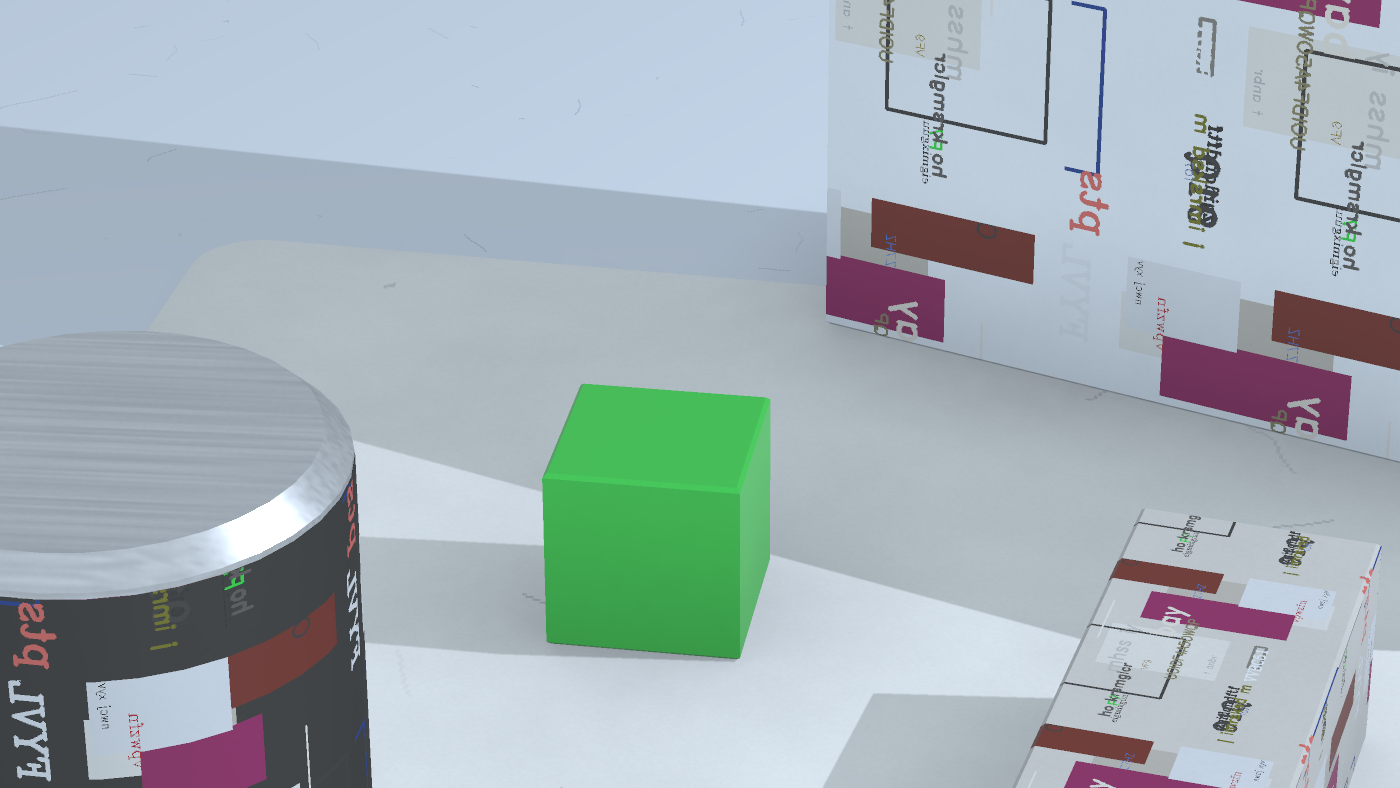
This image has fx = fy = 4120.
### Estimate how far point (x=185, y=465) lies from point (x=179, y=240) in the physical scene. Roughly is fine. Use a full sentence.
In the real scene, point (x=179, y=240) and point (x=185, y=465) are separated by 32 cm, point to point.

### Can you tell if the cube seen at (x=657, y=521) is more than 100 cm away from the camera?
No

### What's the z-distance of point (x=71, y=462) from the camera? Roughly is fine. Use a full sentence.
From the viewpoint of this photo, point (x=71, y=462) is 58 cm away.

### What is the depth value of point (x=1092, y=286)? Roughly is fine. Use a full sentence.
The distance from the camera to point (x=1092, y=286) comes out to 82 cm.

